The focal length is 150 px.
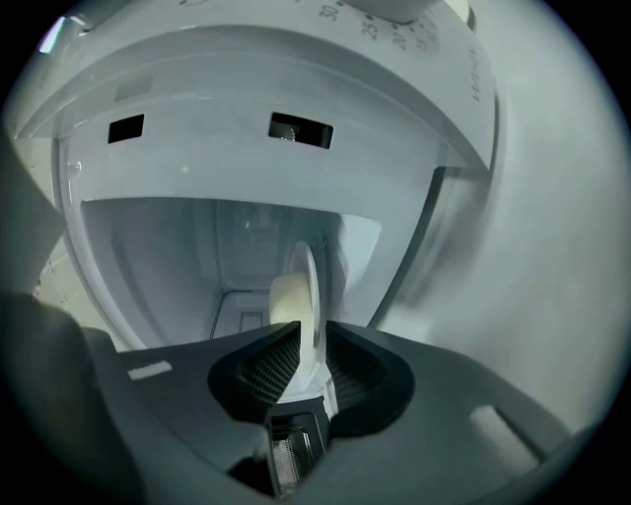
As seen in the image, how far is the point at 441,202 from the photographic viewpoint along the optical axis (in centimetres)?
8.8

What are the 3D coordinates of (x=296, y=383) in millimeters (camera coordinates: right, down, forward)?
(-32, 228, 205)

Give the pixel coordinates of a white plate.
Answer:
(315, 294)

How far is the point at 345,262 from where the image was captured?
119 mm

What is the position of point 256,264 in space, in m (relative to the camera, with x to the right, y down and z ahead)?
(-0.147, 0.036, 0.362)

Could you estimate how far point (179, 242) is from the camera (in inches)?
7.60

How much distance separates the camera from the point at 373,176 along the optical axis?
0.212 ft

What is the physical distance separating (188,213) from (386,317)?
327mm

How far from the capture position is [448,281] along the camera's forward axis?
8.2 cm

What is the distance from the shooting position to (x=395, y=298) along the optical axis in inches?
4.99

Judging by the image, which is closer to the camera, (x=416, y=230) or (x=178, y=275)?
(x=416, y=230)

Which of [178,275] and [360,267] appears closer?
[360,267]

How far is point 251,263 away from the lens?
35.8 cm

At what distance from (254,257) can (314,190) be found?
0.329 meters

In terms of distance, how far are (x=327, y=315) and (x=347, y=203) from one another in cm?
11.8

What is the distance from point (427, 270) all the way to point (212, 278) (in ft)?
1.285

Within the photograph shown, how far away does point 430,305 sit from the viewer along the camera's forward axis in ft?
0.306

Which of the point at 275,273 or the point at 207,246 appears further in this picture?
the point at 275,273
